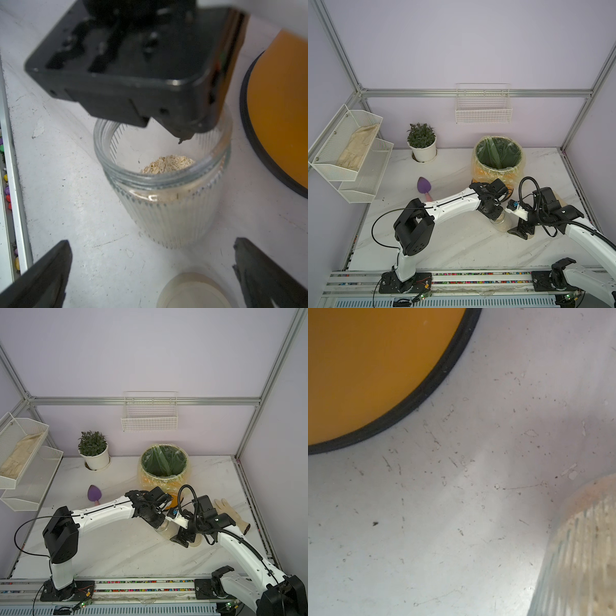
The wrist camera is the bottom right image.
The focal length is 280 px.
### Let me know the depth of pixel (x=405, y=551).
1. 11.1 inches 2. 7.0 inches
2.

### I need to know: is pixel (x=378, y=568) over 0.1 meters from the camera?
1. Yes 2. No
1.

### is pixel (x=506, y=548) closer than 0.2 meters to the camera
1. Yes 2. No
1.

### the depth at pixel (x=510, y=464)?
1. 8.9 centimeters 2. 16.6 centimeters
2.

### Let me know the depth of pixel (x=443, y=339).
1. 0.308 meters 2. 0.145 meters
2.

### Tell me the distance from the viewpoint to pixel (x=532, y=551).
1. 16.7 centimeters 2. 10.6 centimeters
1.

